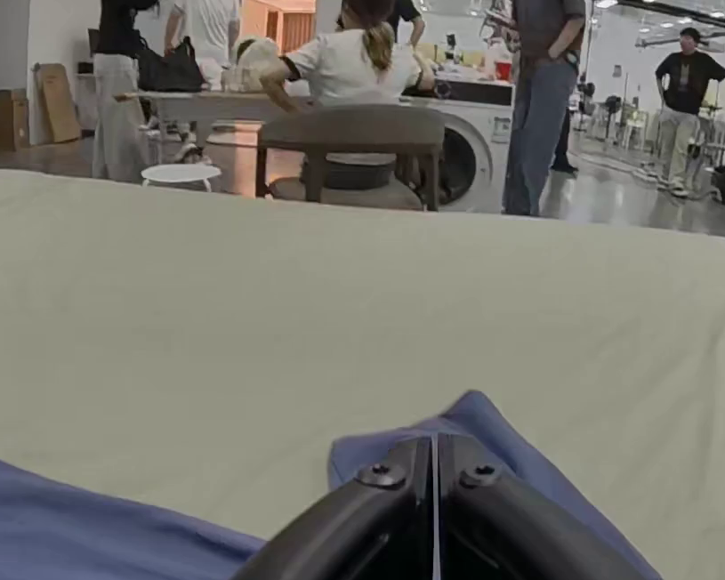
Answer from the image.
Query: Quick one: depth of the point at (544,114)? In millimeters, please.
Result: 2564 mm
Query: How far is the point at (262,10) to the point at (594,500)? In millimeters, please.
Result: 8014 mm
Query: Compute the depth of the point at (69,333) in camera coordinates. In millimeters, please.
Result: 496 mm
